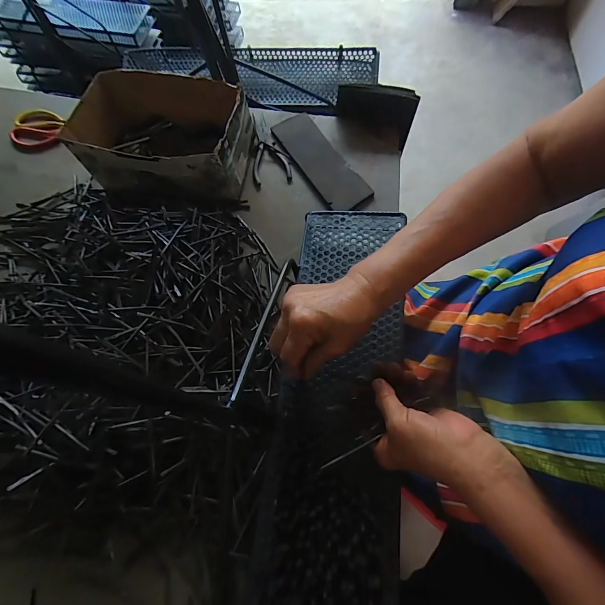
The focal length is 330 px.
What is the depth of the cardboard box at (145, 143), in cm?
59.8
